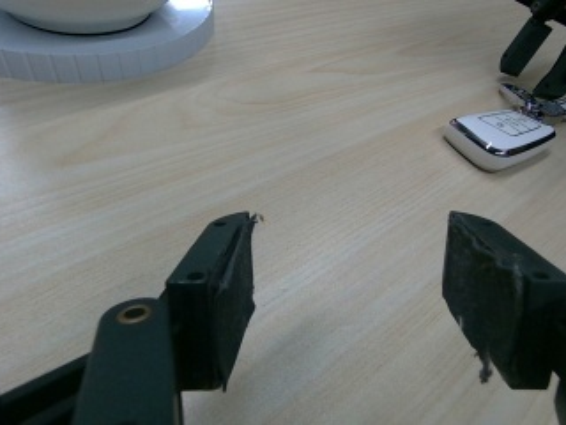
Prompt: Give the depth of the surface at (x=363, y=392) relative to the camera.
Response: 125 mm

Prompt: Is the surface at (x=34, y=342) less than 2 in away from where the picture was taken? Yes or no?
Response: No

